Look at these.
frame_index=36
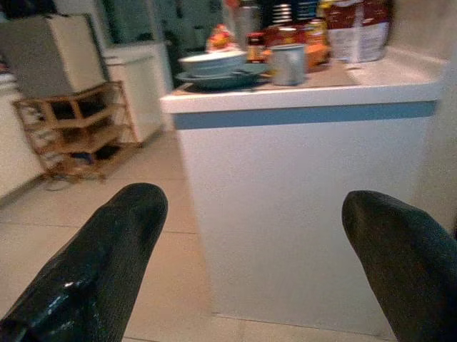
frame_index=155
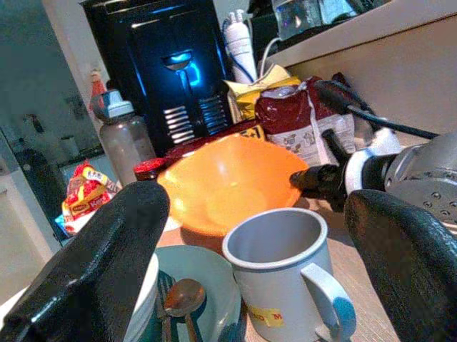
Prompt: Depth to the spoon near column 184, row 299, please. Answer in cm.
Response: 27.6

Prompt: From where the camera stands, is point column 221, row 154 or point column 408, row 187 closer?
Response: point column 408, row 187

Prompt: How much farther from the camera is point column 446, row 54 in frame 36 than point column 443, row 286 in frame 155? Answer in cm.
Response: 45.4

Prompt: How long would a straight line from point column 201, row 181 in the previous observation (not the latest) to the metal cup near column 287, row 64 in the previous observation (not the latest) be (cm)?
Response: 34.8

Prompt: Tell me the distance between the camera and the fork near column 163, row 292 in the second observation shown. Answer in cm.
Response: 29.5

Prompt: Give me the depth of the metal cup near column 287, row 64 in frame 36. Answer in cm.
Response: 60.6

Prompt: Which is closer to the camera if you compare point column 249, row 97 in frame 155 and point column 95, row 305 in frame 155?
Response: point column 95, row 305 in frame 155

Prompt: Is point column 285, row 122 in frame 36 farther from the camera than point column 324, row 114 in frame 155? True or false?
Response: True.

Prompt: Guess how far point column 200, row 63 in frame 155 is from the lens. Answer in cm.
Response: 64.4

